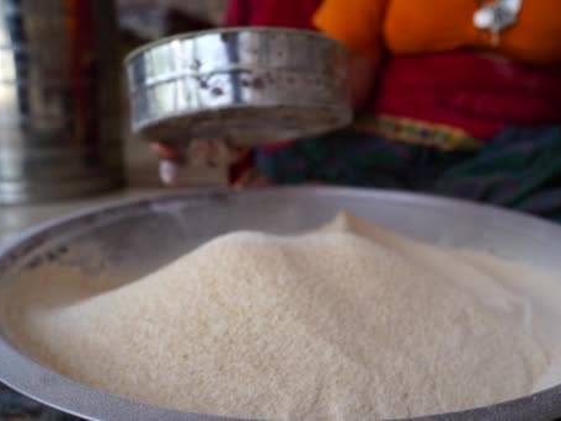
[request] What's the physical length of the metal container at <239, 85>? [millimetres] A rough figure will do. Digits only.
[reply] 205
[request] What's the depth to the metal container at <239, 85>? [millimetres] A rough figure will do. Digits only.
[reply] 853
